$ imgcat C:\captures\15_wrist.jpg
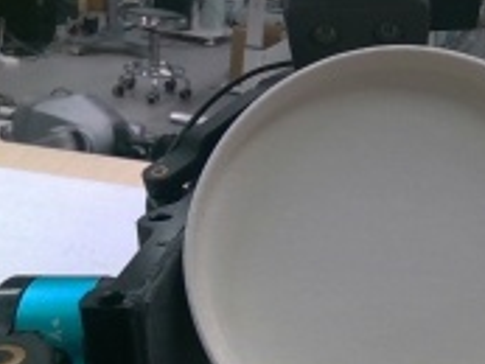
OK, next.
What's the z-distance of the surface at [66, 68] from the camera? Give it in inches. 138.3 inches
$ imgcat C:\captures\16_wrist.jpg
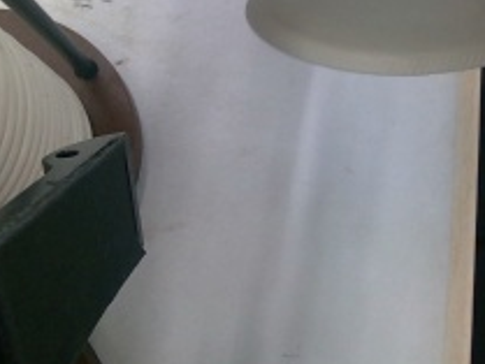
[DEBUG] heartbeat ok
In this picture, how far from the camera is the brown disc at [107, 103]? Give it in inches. 7.8 inches
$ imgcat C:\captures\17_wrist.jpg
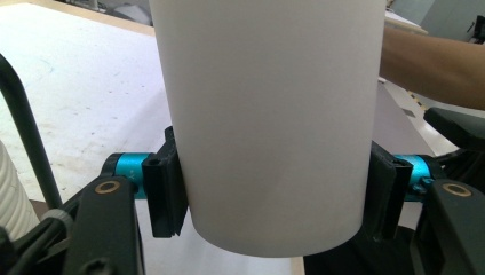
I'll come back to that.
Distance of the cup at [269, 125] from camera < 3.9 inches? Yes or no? Yes
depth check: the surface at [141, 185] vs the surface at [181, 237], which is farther The surface at [181, 237]
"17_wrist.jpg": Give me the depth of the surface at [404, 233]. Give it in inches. 13.4 inches
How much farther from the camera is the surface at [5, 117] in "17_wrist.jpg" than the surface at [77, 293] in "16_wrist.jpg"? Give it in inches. 5.9 inches
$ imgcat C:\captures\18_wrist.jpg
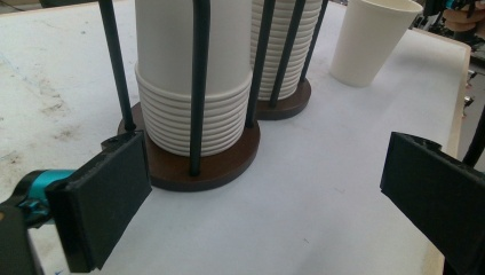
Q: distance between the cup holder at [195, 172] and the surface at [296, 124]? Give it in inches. 4.5 inches
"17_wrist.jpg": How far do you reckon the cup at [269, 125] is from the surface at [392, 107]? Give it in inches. 97.3 inches
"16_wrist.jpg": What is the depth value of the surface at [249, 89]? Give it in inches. 8.2 inches
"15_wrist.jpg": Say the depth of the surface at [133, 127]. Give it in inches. 83.8 inches
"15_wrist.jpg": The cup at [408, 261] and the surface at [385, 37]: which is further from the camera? The surface at [385, 37]
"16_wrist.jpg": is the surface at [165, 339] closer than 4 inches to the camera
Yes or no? No
